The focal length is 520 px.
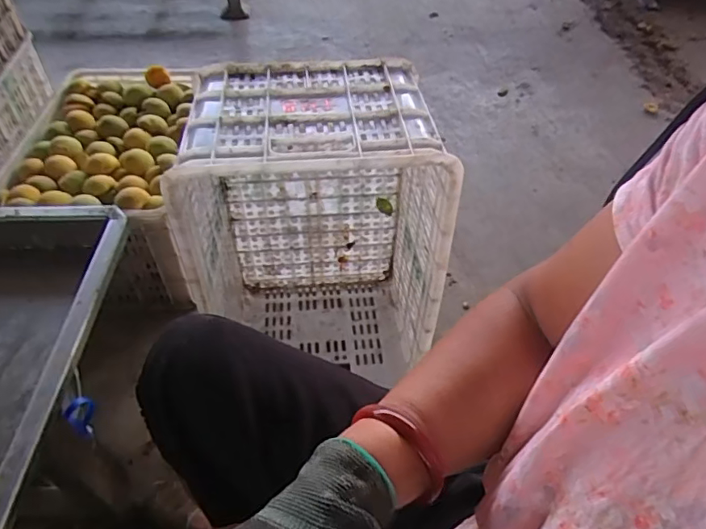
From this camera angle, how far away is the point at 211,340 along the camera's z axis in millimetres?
460

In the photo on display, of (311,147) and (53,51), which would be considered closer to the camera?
(311,147)

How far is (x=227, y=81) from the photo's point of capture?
0.749 meters

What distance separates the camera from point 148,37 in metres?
2.030

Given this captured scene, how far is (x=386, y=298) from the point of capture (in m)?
1.097

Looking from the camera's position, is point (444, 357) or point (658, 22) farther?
point (658, 22)

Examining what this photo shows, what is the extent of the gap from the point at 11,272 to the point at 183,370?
372 mm

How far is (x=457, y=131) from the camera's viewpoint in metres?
1.513

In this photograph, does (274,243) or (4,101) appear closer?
(274,243)

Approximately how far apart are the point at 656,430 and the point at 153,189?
0.921 meters

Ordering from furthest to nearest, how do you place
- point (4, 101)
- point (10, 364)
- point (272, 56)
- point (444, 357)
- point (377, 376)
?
point (272, 56), point (4, 101), point (377, 376), point (10, 364), point (444, 357)

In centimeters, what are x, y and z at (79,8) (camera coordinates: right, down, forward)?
(-104.8, -98.1, 201.1)

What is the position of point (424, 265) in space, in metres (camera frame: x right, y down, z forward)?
(0.110, 0.002, 0.803)

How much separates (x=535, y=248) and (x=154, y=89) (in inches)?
37.33

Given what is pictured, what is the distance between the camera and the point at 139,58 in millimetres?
2101

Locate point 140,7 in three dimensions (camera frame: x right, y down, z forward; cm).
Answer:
(-80.3, -97.3, 198.7)

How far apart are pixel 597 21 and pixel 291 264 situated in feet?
5.766

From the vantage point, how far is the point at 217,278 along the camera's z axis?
2.672 feet

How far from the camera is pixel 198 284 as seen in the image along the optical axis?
709 mm

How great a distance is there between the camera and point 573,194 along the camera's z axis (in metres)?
1.346

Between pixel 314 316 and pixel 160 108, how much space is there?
0.561 meters

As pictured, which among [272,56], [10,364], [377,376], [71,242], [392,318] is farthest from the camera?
[272,56]

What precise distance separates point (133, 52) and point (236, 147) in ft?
5.810
